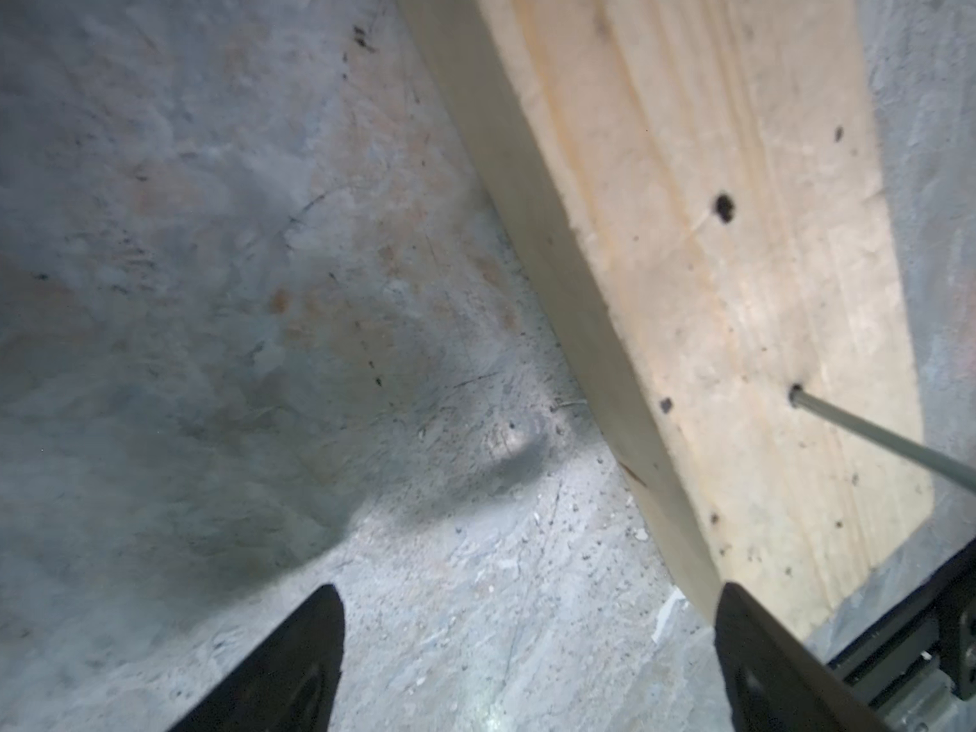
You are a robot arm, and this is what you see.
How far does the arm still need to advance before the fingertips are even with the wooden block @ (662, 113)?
2.7 cm more.

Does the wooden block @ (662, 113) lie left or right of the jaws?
Right, I think.

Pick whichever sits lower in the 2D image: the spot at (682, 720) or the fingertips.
In the 2D image, the spot at (682, 720) appears lower than the fingertips.

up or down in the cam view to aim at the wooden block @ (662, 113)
Up, as the camera sees it.

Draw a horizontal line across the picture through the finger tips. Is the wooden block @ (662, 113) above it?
Yes.

